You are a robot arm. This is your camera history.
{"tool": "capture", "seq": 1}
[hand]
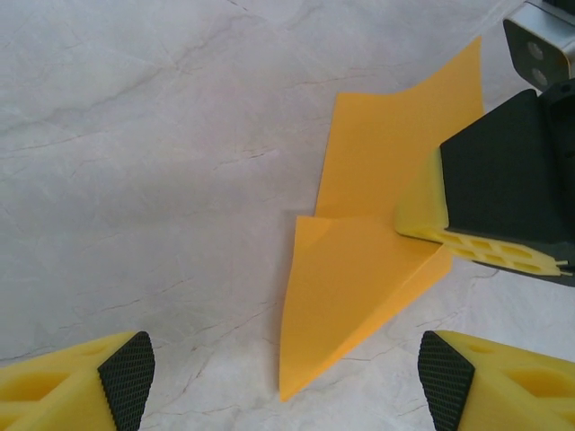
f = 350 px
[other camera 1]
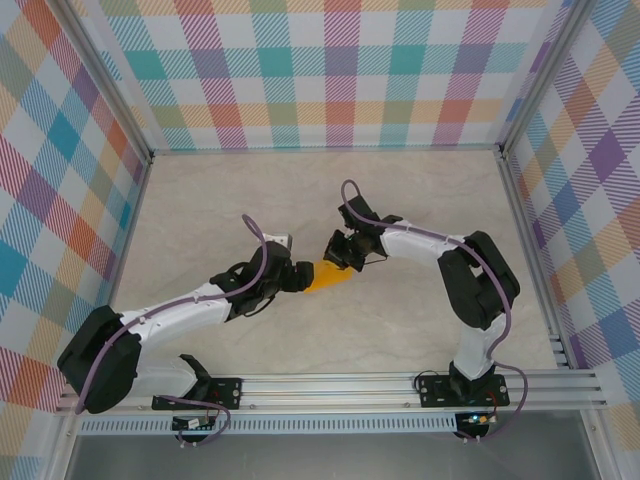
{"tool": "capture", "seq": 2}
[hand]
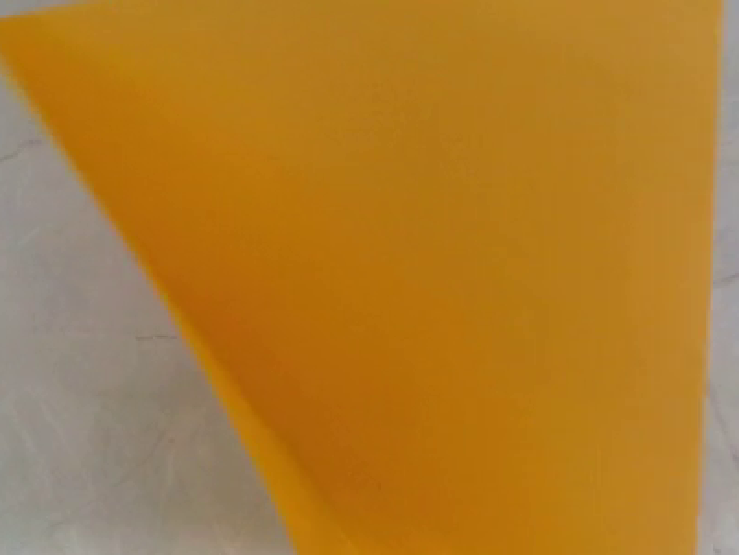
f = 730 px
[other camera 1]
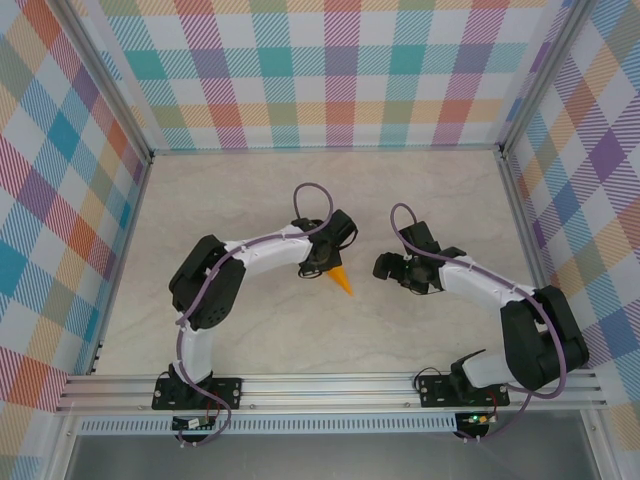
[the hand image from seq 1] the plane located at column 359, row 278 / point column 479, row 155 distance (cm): 8
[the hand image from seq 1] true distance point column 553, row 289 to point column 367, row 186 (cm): 16
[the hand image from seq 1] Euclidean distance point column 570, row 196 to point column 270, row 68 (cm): 18
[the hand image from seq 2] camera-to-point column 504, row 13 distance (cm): 11
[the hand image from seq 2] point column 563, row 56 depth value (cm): 11
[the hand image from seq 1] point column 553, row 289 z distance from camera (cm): 24
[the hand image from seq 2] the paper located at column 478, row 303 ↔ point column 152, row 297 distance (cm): 5
